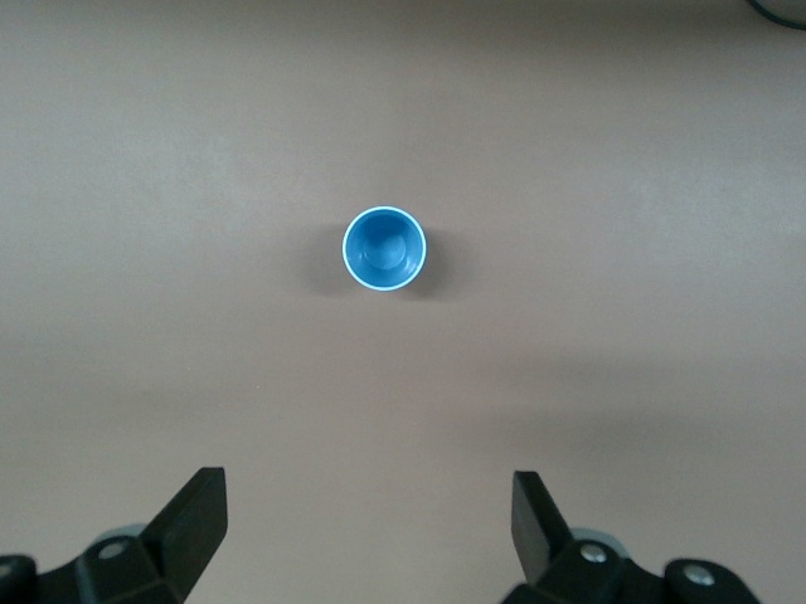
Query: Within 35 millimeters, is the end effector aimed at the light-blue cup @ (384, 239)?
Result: No
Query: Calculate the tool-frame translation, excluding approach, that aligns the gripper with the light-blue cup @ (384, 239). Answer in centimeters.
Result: Left: 1.0 centimeters, up: 8.7 centimeters.
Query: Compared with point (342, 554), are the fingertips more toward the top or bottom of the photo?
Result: Top.
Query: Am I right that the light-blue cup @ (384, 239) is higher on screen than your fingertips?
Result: Yes.
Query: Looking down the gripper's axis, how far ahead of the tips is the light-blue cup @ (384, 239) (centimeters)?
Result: Approx. 40.4 centimeters.
